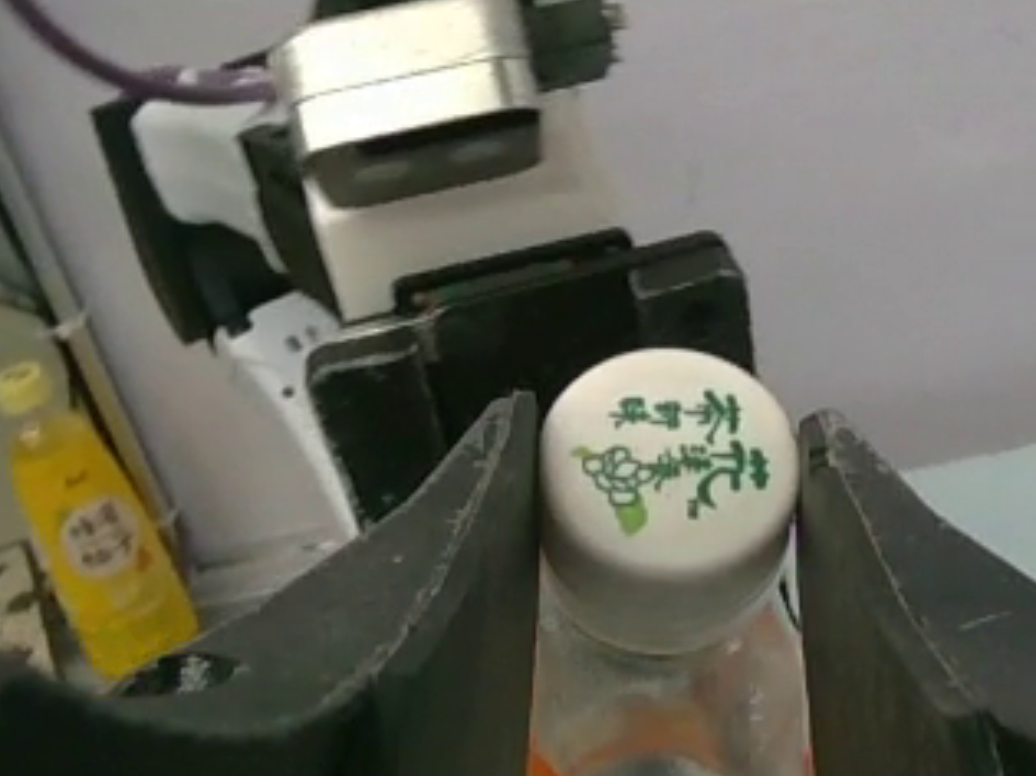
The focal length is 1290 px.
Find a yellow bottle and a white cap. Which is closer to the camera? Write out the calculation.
Yellow bottle: at (126, 603), depth ≈ 79.8 cm
White cap: at (666, 452), depth ≈ 13.1 cm
Depths: 13.1 < 79.8
Closer to the camera: white cap
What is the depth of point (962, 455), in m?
0.97
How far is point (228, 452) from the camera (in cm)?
88.3
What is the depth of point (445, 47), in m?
0.22
